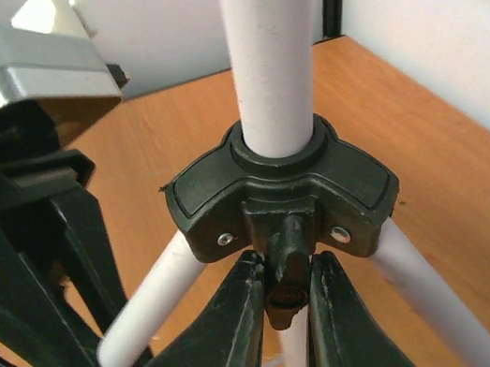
Image vertical correction to aim the gripper at the black collar seen at (283, 189) = Up.
